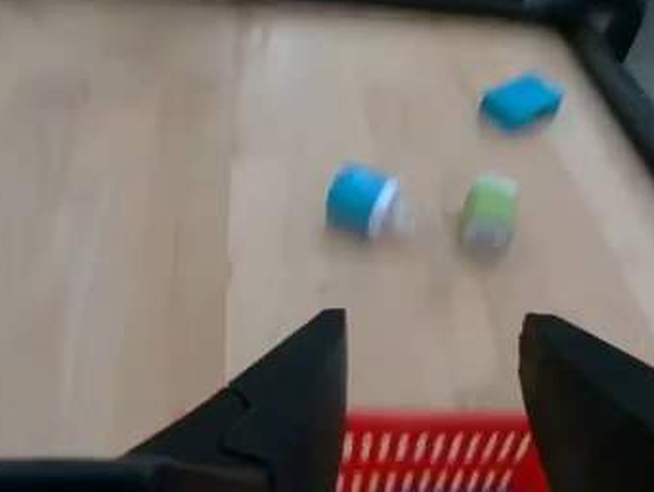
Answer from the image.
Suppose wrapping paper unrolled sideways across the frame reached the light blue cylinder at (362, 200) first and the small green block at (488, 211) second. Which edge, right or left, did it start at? left
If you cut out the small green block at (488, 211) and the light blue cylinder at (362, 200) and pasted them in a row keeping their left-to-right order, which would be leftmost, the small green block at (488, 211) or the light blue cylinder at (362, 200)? the light blue cylinder
